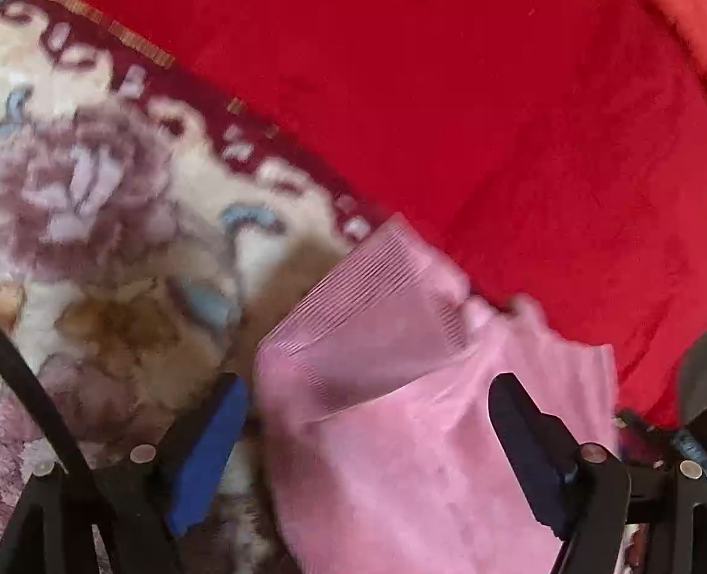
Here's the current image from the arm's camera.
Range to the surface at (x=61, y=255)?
About 5.5 inches.

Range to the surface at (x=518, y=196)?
About 14.6 inches.

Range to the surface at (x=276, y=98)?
About 11.6 inches.

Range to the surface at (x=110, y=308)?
About 5.8 inches.

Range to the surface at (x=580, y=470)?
About 2.6 inches.

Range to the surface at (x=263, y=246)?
About 8.3 inches.

